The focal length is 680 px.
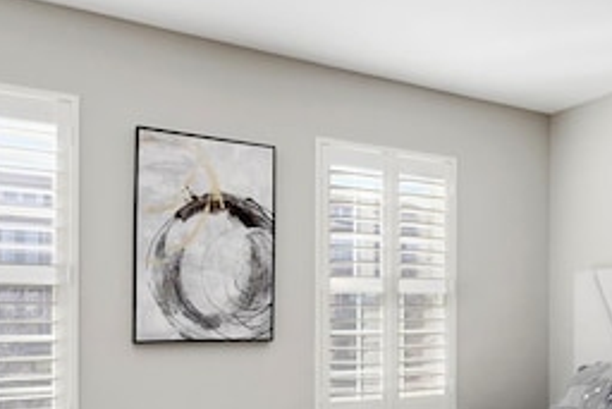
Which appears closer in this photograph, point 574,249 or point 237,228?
point 237,228

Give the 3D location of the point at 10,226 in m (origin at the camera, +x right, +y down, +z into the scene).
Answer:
(-1.20, 0.11, 2.96)

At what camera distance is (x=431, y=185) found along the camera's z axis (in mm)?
3997

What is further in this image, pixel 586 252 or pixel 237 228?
pixel 586 252

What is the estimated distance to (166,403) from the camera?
3.14m

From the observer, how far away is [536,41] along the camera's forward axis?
132 inches

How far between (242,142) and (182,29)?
0.57m

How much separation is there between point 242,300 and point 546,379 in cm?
218

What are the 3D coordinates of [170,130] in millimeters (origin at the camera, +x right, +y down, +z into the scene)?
(-611, -320, 3341)

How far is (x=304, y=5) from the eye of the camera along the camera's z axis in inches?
122

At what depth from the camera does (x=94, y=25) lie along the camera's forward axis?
3282 millimetres

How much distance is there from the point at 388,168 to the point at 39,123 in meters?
1.78

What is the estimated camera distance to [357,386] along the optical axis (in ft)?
11.8

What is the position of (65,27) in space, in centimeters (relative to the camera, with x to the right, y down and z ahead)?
(-102, -74, 322)

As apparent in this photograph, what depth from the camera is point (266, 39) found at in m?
3.46

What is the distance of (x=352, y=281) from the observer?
3.65 metres

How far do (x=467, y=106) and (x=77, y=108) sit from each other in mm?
2244

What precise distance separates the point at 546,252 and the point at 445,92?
4.09 feet

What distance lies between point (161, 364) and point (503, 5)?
2220mm

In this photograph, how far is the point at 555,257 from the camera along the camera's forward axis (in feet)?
14.1
